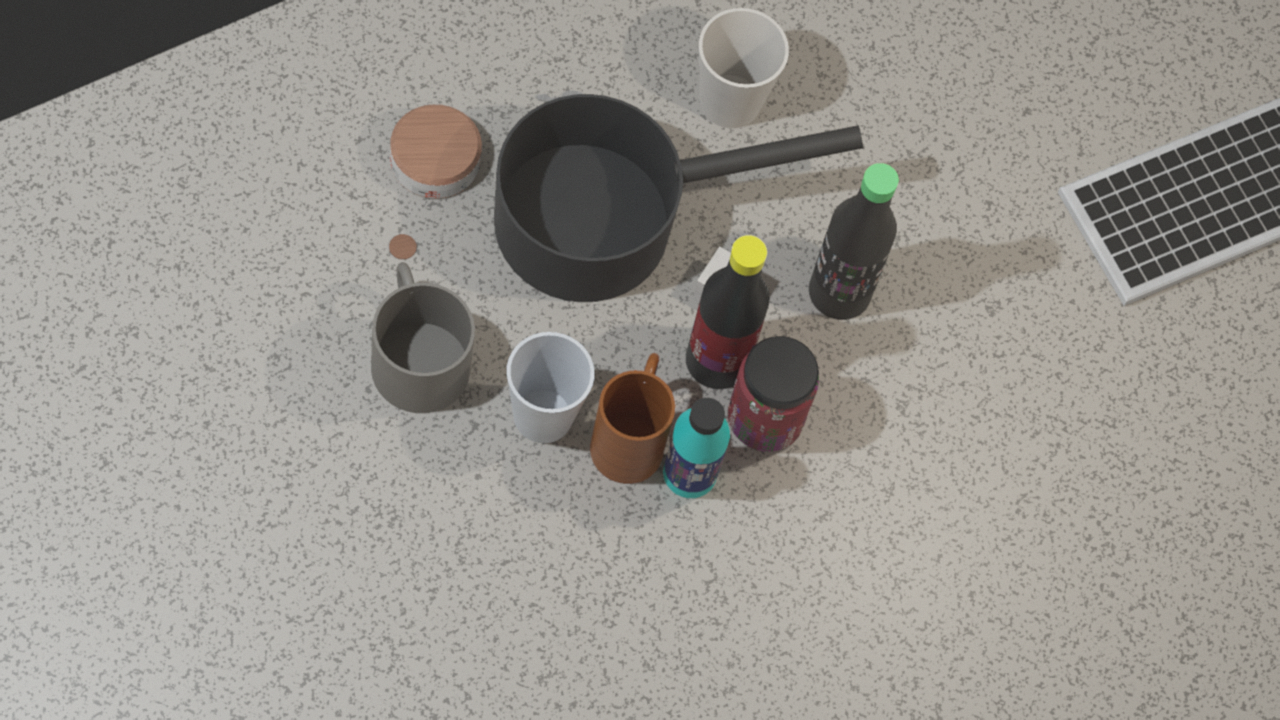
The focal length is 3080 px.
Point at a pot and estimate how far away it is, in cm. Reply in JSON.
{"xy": [608, 192], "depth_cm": 288.7}
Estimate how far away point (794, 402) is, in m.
2.70
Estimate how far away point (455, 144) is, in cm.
285.7
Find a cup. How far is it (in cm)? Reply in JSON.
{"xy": [739, 65], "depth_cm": 293.5}
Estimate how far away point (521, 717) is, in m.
2.68
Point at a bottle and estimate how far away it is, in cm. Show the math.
Position in the image: (729, 316)
Endpoints: (699, 303), (763, 321)
Size in the image = √((763 − 699)² + (321 − 303)²) = 66 px
True size ≈ 5.9 cm
Depth = focal length × true size ÷ size in the image = 3080 × 5.9 ÷ 66 = 275.3 cm
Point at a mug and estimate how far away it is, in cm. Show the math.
Position in the image: (421, 345)
Endpoints: (414, 412), (428, 283)
Size in the image = √((428 − 414)² + (412 − 283)²) = 130 px
True size ≈ 11.7 cm
Depth = focal length × true size ÷ size in the image = 3080 × 11.7 ÷ 130 = 277.2 cm
